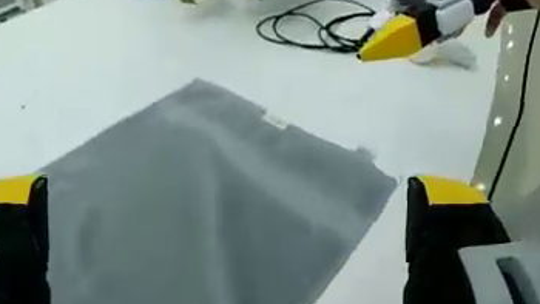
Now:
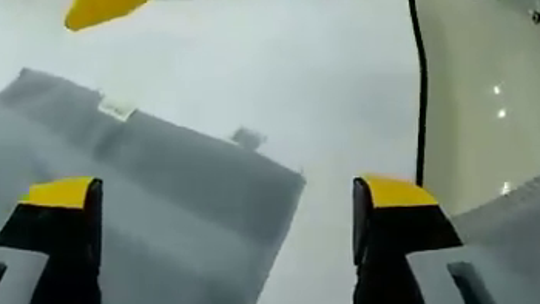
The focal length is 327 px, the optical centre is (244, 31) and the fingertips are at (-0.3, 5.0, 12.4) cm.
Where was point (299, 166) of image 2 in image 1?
[397, 174]
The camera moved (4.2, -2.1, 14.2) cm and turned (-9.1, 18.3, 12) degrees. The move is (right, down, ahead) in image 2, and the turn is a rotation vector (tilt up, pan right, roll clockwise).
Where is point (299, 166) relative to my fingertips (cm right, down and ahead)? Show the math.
Same point in image 1: (397, 174)
Lens distortion: too large to triangulate
Depth ≈ 22.9 cm
Right of the camera ≈ 4.2 cm
Down from the camera ≈ 10.1 cm
From the fingertips = (right, down, depth) − fingertips = (4.2, 10.1, 22.9) − (-0.3, 5.0, 12.4) = (4.5, 5.1, 10.5) cm
Between the fingers? no
